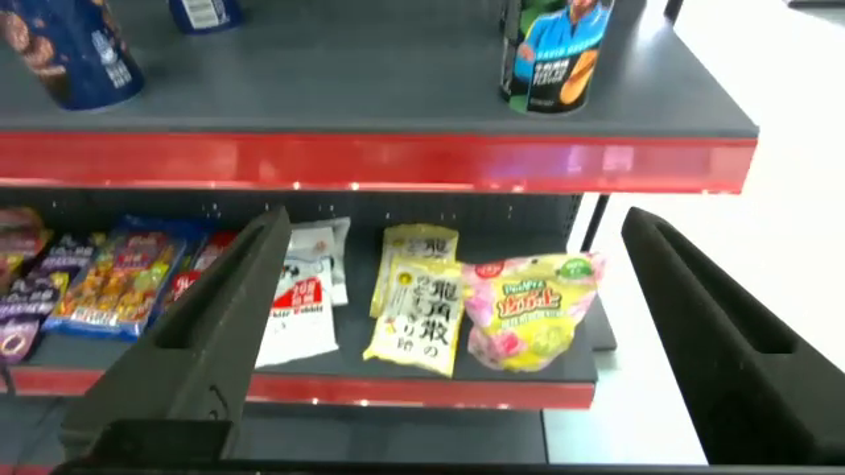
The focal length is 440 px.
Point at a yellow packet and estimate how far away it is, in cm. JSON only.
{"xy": [421, 310], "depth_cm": 68.3}
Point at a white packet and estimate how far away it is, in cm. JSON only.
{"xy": [304, 310], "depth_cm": 67.4}
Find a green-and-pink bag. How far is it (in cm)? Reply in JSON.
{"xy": [536, 310], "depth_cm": 57.2}
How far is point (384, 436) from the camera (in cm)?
101.9
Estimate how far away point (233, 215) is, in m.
0.813
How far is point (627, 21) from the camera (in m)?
0.445
